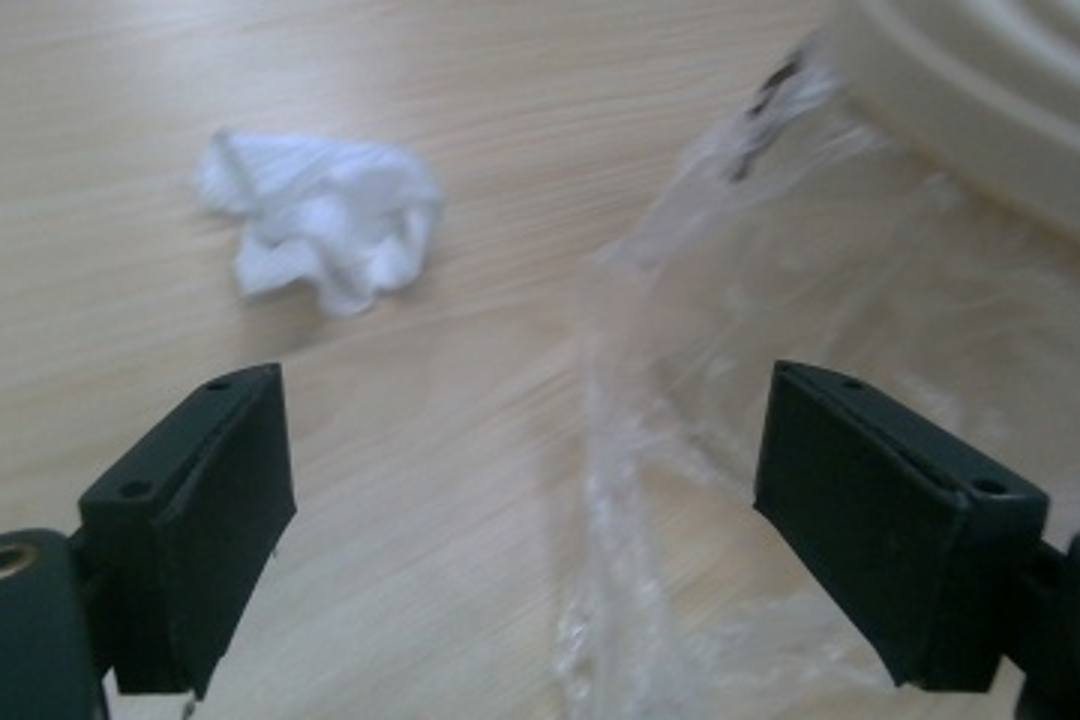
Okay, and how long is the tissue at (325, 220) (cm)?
It's 8.9 centimeters long.

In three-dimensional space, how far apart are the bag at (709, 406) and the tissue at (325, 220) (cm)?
14.3 centimeters

